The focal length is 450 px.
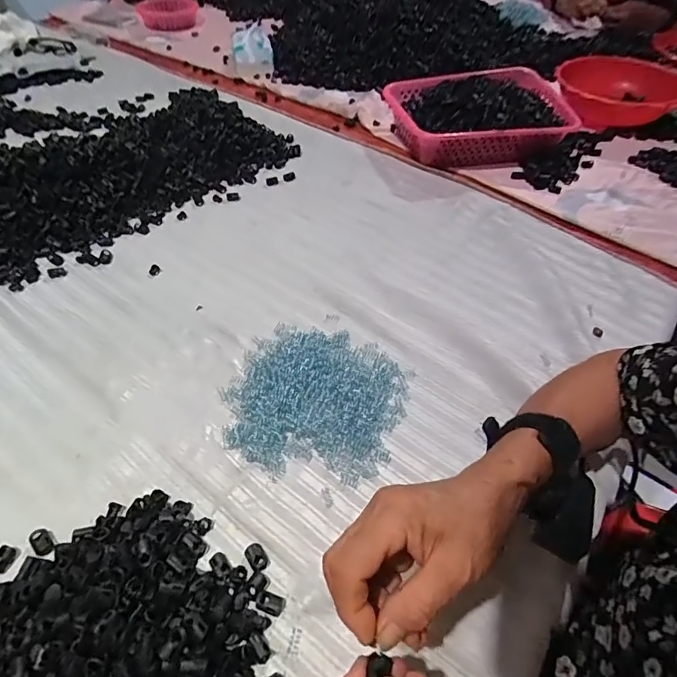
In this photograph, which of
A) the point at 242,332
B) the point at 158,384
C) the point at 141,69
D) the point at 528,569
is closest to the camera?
the point at 528,569

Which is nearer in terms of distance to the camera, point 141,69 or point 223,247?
point 223,247

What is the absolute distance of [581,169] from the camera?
82.6cm

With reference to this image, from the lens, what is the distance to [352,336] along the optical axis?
0.528 m

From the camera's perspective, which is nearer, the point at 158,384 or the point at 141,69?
the point at 158,384

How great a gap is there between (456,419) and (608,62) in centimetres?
99.9

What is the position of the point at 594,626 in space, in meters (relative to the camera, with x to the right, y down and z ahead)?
(0.179, 0.201, 0.314)

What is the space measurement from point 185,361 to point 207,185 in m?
0.348

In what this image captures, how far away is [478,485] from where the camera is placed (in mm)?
270

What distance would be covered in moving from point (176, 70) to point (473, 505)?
1.149 meters

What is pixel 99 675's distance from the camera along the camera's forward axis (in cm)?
29.1

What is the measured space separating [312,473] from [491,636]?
187 mm

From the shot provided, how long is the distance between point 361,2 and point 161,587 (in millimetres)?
1235

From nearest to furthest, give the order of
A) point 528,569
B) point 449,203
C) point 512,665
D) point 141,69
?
point 512,665, point 528,569, point 449,203, point 141,69

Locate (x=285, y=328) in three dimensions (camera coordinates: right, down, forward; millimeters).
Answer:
(-63, -12, 532)

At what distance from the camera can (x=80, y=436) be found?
436 mm

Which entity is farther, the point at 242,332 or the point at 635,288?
the point at 635,288

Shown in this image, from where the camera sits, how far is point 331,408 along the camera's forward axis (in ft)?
1.494

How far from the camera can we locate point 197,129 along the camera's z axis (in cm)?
76.1

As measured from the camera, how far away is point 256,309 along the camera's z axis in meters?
0.550

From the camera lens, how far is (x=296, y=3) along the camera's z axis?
1.238 m

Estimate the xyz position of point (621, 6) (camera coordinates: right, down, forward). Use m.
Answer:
(0.910, -1.068, 1.446)

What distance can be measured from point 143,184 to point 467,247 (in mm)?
490
